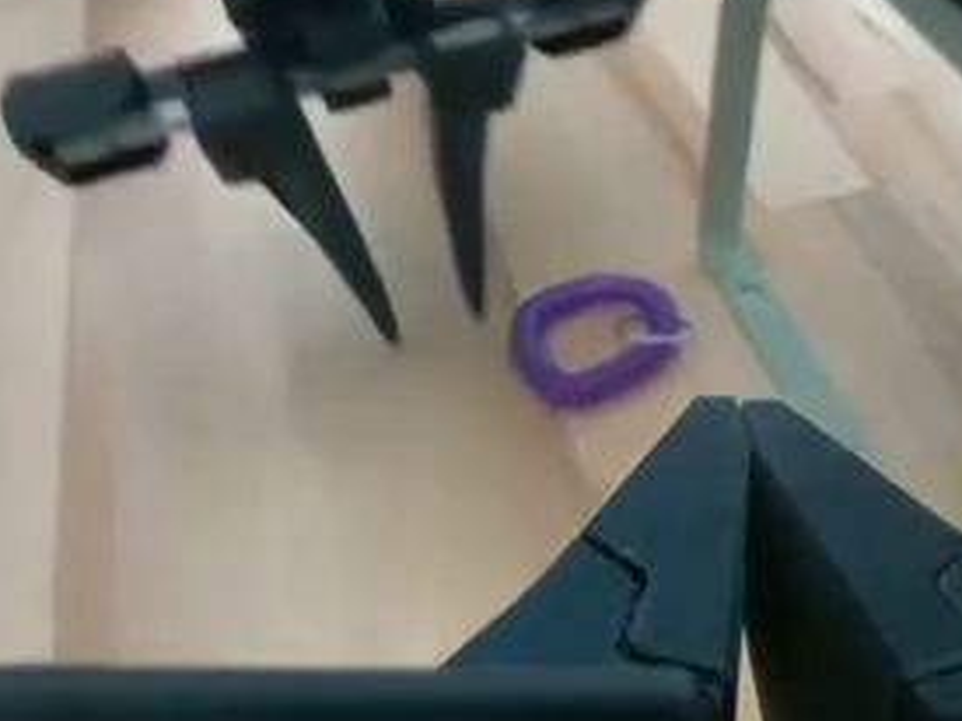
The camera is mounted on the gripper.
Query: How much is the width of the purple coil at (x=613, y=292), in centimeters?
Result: About 5.3cm across.
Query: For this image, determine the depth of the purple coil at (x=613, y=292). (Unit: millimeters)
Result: I'd estimate 362mm.
